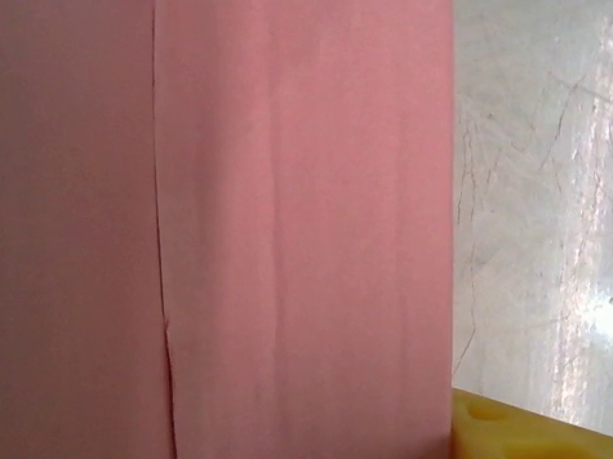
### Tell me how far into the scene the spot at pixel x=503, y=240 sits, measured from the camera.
The spot at pixel x=503, y=240 sits about 16.8 cm away.

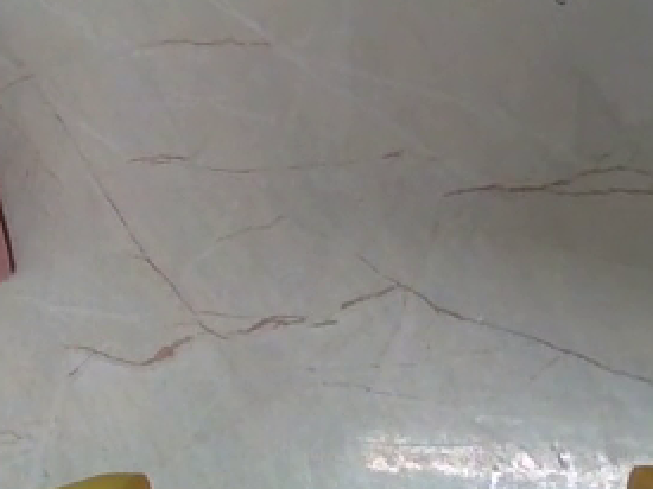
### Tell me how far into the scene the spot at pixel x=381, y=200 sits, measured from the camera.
The spot at pixel x=381, y=200 sits about 12.0 cm away.

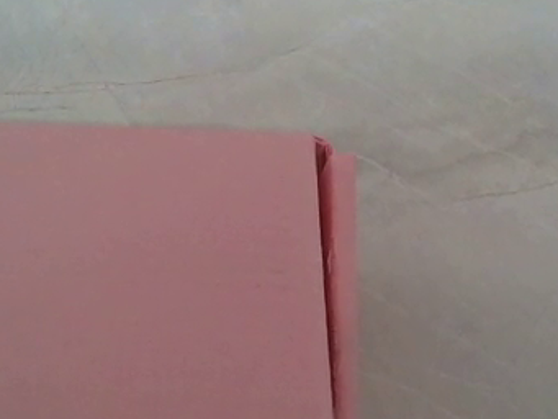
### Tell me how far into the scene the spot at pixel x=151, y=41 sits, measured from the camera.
The spot at pixel x=151, y=41 sits about 20.7 cm away.

